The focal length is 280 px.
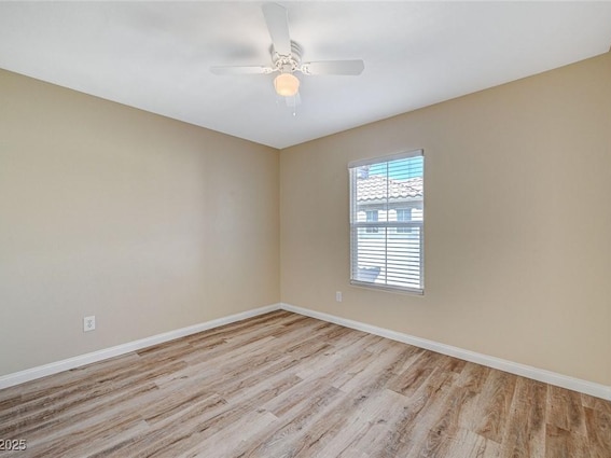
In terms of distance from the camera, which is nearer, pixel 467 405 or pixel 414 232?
pixel 467 405

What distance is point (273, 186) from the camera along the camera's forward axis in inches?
167

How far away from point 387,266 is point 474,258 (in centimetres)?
90

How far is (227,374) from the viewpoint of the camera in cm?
240

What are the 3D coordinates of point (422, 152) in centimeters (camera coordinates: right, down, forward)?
(120, -78, 284)

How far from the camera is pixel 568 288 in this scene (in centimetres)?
208

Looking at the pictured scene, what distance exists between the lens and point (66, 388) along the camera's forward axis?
7.24 ft

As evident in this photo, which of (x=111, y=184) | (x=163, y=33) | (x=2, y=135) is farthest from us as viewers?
(x=111, y=184)

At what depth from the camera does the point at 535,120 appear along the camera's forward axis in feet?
7.27

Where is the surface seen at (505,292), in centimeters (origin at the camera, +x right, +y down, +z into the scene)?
(170, 54, 236)

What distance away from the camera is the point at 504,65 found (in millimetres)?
2104

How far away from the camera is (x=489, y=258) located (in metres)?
2.44

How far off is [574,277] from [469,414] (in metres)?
1.28

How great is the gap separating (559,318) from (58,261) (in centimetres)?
410

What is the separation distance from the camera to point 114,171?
277 cm

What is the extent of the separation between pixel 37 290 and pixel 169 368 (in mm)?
1254

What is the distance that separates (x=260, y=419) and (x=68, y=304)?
1.99 m

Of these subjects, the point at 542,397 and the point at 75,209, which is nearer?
the point at 542,397

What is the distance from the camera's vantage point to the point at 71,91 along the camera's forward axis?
8.31ft

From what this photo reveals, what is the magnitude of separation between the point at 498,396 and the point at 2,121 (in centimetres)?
425

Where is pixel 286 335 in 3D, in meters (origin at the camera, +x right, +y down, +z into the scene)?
(-0.22, 1.22, 3.23)

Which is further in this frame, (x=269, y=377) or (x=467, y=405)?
(x=269, y=377)

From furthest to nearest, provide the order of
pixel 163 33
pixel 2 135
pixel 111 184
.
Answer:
pixel 111 184 → pixel 2 135 → pixel 163 33
